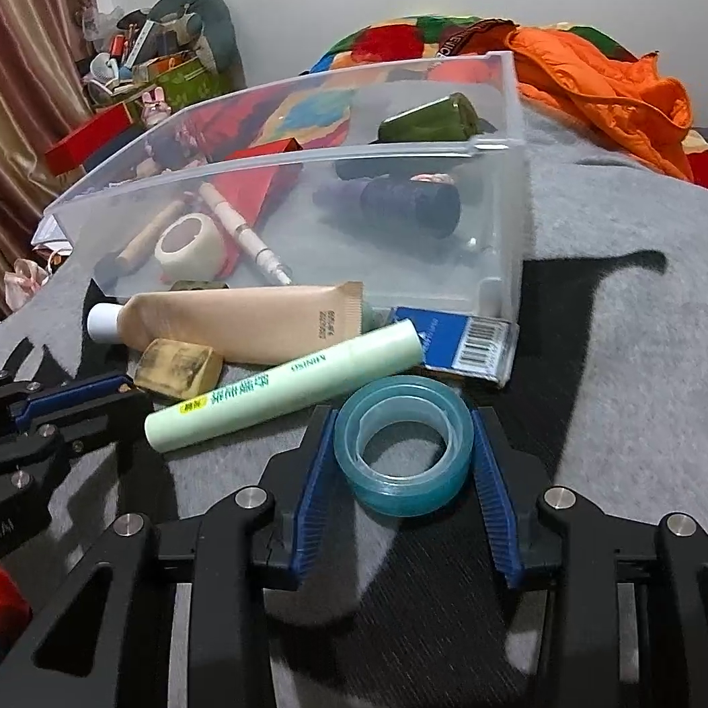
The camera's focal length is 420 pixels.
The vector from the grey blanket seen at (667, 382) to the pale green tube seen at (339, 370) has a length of twelve centimetres.
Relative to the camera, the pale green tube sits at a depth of thirteen centimetres.
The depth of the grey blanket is thirteen centimetres.
